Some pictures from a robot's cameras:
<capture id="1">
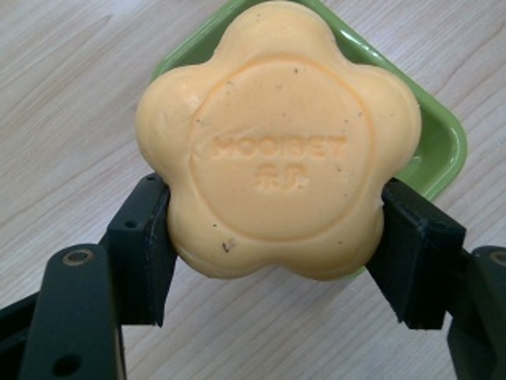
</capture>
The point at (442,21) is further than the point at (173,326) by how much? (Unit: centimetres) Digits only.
2.8
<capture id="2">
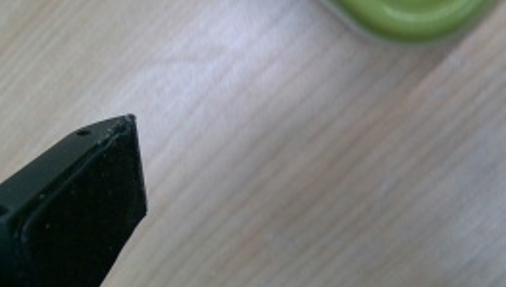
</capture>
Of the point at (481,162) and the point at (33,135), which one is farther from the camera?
point at (33,135)
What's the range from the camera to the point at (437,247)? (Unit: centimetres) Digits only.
14.2
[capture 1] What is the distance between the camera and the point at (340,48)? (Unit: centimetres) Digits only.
16.1
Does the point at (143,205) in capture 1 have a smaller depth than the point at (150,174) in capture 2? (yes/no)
Yes.
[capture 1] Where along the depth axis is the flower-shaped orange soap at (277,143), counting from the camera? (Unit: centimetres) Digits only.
6.2
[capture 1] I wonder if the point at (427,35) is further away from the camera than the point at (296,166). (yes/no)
Yes.
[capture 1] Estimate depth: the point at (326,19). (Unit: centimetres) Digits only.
16.0
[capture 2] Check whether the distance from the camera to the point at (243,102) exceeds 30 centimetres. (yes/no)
No.
